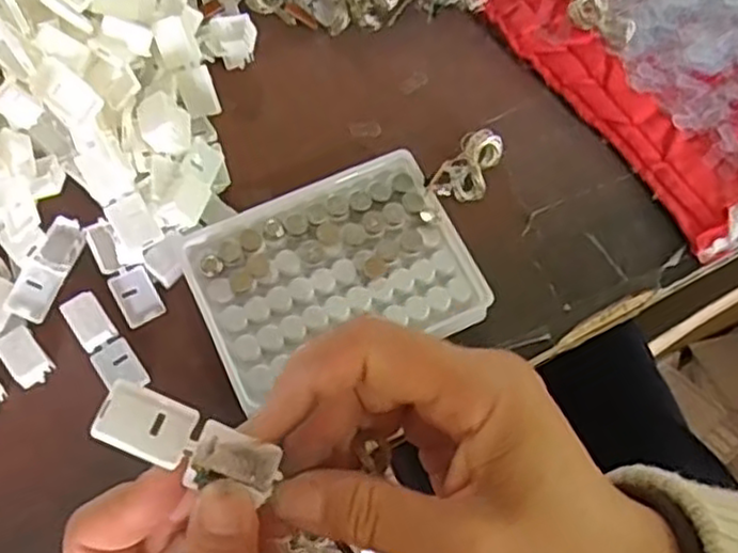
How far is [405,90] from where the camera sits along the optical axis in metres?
0.438

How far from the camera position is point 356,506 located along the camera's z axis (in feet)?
0.718

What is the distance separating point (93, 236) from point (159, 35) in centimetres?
11.1

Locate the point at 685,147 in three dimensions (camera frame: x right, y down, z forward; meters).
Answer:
(0.175, -0.071, 0.425)

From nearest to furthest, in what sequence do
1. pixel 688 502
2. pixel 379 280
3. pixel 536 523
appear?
pixel 536 523 < pixel 688 502 < pixel 379 280

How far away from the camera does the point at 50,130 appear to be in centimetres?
37.5

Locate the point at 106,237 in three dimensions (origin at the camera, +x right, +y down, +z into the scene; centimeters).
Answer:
(-13.2, -2.0, 36.9)

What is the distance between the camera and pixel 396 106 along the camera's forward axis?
432mm

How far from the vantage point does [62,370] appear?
35.9 cm

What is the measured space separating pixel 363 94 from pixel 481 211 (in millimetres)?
99

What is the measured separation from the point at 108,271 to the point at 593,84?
11.37 inches

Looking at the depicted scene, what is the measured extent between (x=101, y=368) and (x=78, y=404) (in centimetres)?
2.0

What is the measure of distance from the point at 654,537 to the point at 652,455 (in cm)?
30.5

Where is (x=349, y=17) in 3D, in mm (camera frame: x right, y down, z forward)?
(-11, -152, 438)

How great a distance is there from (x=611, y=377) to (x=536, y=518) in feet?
1.124

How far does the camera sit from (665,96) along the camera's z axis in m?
0.441

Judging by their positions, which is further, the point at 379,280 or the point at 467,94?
the point at 467,94

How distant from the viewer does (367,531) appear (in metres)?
0.216

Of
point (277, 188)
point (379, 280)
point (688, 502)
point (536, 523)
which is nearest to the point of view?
point (536, 523)

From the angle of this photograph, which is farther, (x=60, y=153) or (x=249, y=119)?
(x=249, y=119)

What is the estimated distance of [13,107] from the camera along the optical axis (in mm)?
329

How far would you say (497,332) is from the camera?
38.3 centimetres

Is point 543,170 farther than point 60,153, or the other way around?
point 543,170
